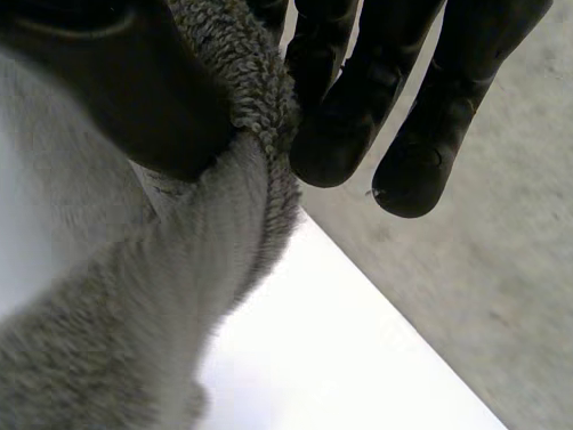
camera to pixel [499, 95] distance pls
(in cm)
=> About 61.8 cm.
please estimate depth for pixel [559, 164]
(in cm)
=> That's 59.5 cm.
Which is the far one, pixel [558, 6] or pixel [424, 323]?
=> Looks like pixel [424, 323].
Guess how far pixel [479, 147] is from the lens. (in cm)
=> The depth is 64.0 cm.
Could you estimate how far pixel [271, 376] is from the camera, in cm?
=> 46.1 cm from the camera.
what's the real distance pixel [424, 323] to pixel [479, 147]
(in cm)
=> I'd say 28.1 cm.
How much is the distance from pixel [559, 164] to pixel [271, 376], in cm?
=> About 45.6 cm apart.
